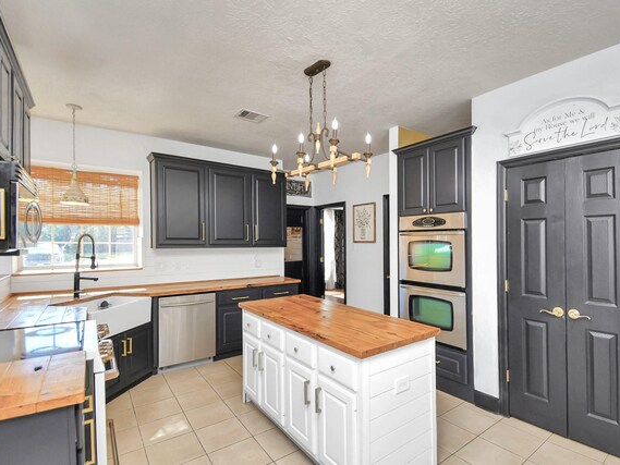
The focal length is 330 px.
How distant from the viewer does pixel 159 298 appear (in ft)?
11.5

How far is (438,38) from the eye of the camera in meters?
2.08

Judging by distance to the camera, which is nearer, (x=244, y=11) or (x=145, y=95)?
(x=244, y=11)

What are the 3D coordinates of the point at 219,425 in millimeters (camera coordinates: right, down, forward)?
(-698, 1488, 2554)

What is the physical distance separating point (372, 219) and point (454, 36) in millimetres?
3129

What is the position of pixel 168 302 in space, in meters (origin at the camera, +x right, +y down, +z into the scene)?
(-1.52, 0.75, 3.55)

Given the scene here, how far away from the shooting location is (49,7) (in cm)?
181

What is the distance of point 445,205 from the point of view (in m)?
3.04

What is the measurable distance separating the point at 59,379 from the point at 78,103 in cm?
281

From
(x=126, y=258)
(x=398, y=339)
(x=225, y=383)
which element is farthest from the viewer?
(x=126, y=258)

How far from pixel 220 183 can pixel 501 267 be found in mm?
3237

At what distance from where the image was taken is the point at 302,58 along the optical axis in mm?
2301

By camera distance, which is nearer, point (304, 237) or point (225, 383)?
point (225, 383)

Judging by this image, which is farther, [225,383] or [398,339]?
[225,383]

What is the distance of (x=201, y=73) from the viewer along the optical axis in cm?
253

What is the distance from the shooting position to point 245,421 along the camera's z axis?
260 centimetres

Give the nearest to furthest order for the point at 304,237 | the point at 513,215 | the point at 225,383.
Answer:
1. the point at 513,215
2. the point at 225,383
3. the point at 304,237

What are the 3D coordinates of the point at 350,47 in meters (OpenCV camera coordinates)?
(0.26, -1.21, 2.16)

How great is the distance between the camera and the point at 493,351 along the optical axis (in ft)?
9.03

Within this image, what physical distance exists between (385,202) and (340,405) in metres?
3.49

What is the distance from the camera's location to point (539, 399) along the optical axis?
250 cm

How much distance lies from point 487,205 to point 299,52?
1929mm

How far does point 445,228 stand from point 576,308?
3.66 feet
